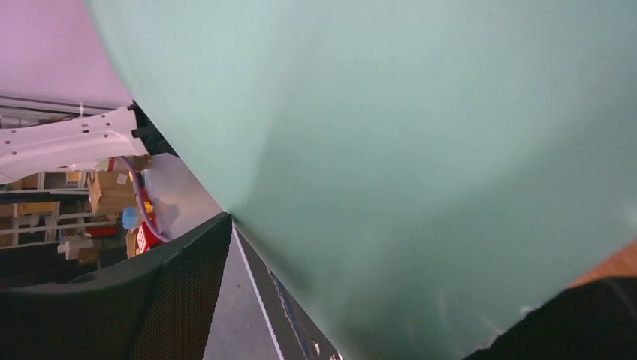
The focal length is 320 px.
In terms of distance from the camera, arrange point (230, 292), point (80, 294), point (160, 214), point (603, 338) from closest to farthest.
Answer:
point (603, 338) → point (80, 294) → point (230, 292) → point (160, 214)

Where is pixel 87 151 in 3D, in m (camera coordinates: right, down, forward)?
(-0.323, -0.037, 0.453)

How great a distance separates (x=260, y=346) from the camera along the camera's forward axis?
0.518m

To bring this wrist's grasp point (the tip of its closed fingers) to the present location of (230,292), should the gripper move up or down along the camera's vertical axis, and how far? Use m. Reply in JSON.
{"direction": "down", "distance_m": 0.188}

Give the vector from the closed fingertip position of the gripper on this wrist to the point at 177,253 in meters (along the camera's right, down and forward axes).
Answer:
(-0.034, 0.002, -0.056)

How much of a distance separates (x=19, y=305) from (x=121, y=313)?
0.073 feet

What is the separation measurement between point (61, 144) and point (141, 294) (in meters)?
0.483

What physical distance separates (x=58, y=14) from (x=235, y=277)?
587 millimetres

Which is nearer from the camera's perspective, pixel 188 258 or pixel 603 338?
pixel 603 338

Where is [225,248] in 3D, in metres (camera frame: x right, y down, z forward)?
(-0.038, 0.030, 0.138)

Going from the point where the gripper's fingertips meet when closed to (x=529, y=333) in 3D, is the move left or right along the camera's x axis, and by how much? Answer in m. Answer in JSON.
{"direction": "right", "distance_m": 0.037}

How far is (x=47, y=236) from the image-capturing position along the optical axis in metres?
4.158

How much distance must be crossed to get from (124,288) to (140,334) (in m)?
0.013

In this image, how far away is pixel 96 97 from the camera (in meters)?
0.752

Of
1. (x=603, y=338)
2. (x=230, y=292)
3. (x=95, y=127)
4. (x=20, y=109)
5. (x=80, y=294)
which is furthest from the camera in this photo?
(x=20, y=109)

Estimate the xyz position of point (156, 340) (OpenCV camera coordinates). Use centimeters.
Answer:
(-4.0, 4.0, 8.0)

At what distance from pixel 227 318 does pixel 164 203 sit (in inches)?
15.26

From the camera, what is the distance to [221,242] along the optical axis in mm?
131

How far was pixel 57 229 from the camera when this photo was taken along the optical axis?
4162 millimetres

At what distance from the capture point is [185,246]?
0.324 ft

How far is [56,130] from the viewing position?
1.456 ft

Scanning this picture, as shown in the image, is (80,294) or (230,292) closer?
(80,294)

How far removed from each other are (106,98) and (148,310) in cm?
85.9

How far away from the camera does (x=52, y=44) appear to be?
2.064 feet

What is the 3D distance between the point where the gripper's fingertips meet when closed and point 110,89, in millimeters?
802

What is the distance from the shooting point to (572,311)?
0.039 meters

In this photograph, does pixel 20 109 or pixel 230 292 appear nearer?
pixel 230 292
